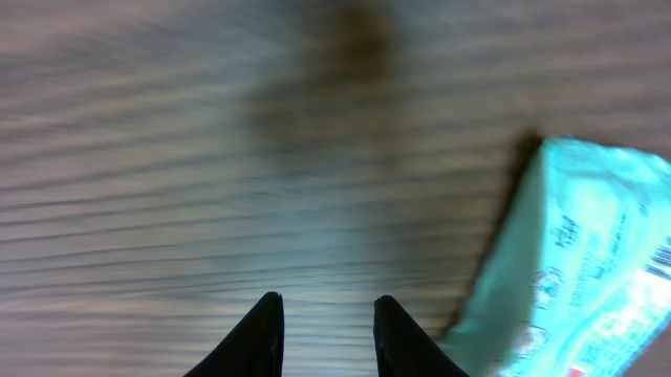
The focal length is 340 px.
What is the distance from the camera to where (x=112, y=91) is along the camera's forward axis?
0.346ft

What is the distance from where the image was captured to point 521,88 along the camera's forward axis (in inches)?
4.19

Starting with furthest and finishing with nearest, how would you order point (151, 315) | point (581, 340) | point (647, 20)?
point (151, 315) > point (581, 340) > point (647, 20)

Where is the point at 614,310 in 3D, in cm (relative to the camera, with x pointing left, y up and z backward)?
(-9.6, -4.2, -11.4)

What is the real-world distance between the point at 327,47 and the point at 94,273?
128mm

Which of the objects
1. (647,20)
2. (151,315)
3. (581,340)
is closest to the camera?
(647,20)

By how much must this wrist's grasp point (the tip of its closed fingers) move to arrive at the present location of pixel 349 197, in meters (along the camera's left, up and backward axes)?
(-0.006, 0.031, -0.028)

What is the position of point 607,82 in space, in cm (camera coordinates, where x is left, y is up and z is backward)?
(-8.6, 3.3, -10.6)

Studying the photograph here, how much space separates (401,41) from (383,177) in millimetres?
44

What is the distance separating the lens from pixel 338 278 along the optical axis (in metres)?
0.139

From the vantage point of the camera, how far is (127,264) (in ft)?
0.443

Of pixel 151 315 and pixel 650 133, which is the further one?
pixel 151 315

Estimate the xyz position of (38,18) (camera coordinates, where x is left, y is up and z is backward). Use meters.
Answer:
(0.084, 0.048, -0.097)

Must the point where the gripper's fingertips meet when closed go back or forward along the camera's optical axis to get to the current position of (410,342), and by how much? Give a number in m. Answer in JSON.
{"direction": "back", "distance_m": 0.029}

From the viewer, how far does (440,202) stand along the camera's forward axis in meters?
0.124

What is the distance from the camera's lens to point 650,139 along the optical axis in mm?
114

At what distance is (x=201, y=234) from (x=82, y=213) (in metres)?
0.044

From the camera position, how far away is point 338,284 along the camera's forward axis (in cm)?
14.0

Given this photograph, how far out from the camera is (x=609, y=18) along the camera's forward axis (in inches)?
3.85

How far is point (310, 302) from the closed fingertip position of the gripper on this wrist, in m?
0.052

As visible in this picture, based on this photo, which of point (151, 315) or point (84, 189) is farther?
point (151, 315)

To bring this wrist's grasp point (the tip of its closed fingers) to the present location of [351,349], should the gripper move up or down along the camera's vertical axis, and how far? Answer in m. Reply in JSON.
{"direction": "down", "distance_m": 0.040}

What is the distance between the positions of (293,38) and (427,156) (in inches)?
2.26

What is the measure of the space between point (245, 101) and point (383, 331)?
0.078m

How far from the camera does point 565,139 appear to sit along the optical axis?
111 mm

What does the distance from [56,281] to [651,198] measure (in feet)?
0.711

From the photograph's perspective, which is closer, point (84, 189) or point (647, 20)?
point (647, 20)
